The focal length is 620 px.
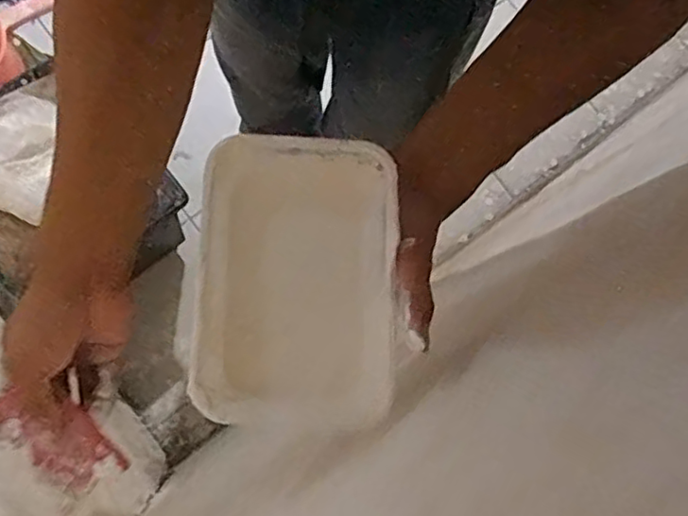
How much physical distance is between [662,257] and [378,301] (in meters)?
0.170

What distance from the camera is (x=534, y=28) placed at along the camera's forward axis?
41.7 centimetres

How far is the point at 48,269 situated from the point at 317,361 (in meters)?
0.190

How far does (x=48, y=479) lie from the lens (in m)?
0.441

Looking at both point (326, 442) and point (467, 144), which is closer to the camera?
point (326, 442)

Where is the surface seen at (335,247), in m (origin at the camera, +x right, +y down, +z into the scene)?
(-0.006, -0.007, 0.398)

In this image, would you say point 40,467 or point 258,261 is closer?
point 258,261

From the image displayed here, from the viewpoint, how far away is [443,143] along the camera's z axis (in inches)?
16.74

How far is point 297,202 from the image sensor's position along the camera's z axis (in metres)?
0.395

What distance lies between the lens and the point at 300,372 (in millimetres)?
383

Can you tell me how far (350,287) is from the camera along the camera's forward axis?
395 mm

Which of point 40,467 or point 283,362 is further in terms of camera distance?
point 40,467

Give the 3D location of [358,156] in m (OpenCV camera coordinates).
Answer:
(0.009, -0.063, 0.388)

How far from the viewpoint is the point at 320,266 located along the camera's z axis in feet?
1.303

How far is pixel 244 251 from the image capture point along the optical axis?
1.271 feet

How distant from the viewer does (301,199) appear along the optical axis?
39.5cm

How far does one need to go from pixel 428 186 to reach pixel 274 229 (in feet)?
0.359

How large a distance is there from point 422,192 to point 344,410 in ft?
0.503

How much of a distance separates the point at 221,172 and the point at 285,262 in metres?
0.068

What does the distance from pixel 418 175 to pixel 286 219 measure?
0.320 ft

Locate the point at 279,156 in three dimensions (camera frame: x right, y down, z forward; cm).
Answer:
(-4.0, -6.3, 38.8)
